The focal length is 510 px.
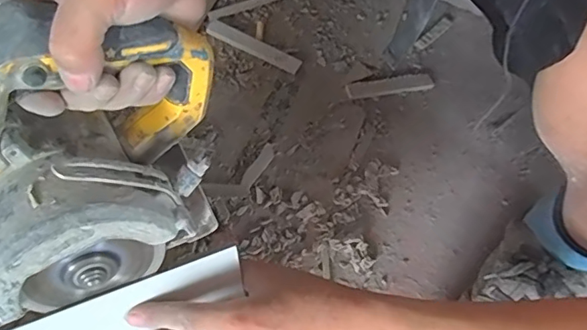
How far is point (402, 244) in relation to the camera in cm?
51.9

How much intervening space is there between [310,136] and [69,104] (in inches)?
13.04

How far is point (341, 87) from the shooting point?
61.4 centimetres

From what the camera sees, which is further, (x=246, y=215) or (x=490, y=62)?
(x=490, y=62)

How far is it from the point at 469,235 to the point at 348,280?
13.8cm

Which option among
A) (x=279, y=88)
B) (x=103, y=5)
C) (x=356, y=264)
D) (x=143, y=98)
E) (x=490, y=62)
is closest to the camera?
(x=103, y=5)

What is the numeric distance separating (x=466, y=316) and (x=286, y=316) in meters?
0.11

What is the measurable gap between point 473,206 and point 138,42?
0.41m

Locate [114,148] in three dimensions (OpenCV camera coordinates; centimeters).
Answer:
(-11.1, -1.0, 30.4)

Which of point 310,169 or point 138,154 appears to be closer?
point 138,154

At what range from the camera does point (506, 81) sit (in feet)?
2.15

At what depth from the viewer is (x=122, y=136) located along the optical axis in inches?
12.62

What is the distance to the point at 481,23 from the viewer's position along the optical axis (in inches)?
27.90

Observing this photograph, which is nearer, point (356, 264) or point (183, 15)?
point (183, 15)

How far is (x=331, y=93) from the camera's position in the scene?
609 millimetres

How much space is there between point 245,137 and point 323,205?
113 millimetres

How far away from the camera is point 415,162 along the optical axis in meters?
0.57

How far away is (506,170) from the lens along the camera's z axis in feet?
1.94

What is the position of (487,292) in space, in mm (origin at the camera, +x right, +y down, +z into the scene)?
(156, 106, 443)

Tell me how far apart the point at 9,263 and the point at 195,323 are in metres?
0.13

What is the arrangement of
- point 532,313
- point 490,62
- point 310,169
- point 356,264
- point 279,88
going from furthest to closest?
1. point 490,62
2. point 279,88
3. point 310,169
4. point 356,264
5. point 532,313

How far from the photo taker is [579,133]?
0.25 metres

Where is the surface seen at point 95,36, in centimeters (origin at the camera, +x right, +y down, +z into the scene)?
(-9.4, -6.1, 23.5)
